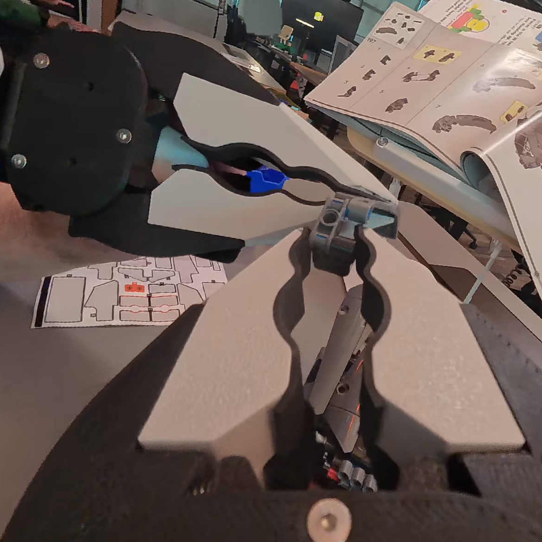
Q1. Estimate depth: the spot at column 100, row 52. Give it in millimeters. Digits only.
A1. 159

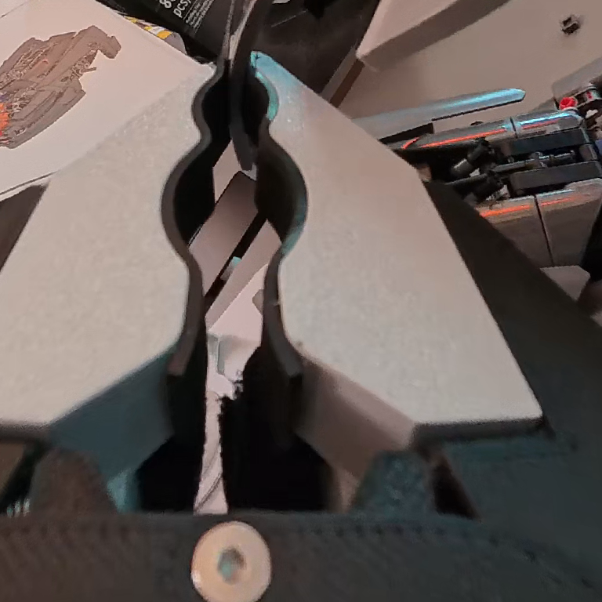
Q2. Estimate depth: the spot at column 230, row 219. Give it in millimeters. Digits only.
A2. 569

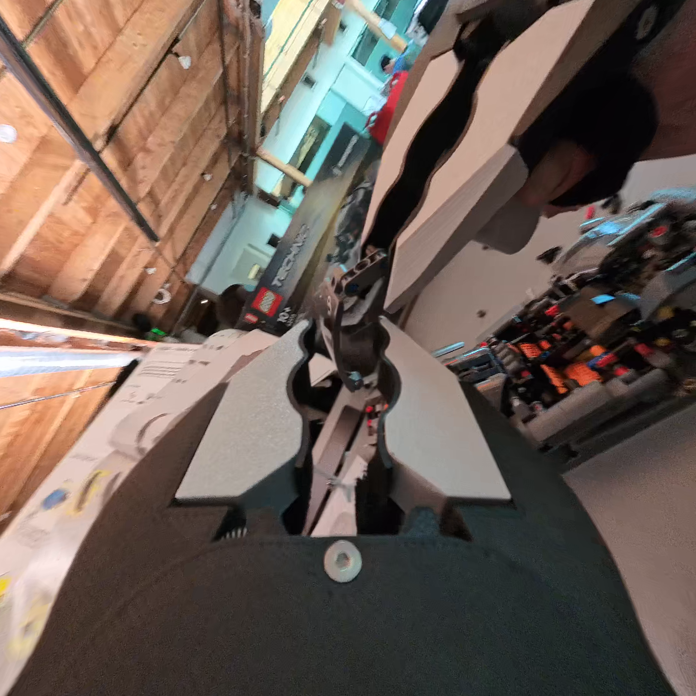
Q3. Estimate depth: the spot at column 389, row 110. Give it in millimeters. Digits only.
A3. 2341

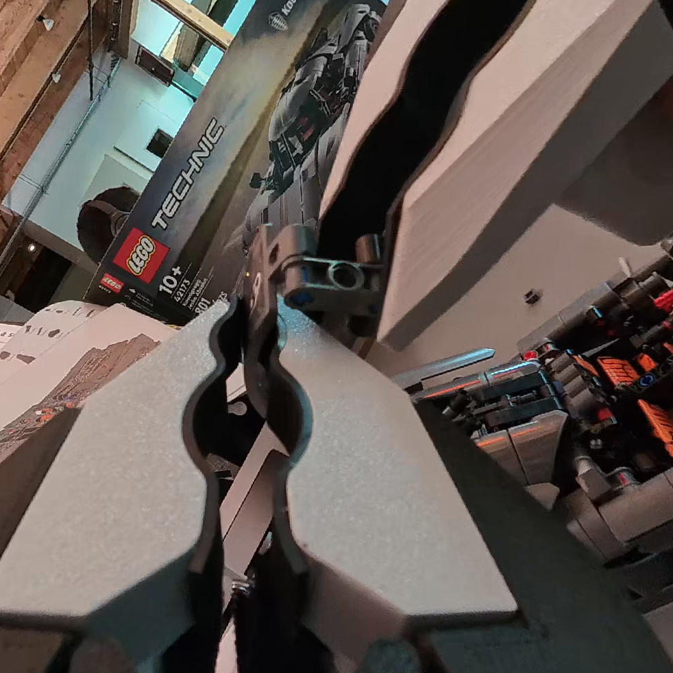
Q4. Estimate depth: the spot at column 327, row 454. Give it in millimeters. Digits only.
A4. 85

